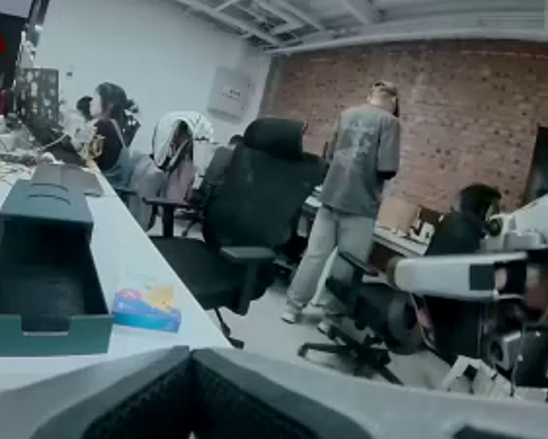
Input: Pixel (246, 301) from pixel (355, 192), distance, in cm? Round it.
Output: 114
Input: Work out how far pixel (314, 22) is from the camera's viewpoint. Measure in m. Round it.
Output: 3.28
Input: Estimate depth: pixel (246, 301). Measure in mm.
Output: 1061
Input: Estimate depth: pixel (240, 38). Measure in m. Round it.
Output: 3.89
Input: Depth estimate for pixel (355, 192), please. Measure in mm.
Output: 1895
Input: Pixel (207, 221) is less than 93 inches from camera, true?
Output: Yes.
